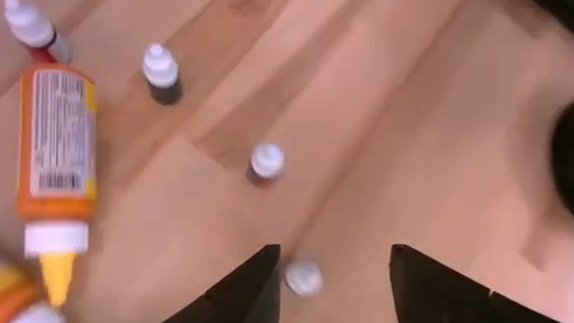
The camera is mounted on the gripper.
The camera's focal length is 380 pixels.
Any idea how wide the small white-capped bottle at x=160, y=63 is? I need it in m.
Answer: 0.017 m
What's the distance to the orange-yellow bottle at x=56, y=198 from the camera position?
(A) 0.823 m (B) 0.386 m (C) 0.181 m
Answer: (C)
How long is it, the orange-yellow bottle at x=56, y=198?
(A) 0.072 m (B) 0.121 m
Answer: (B)
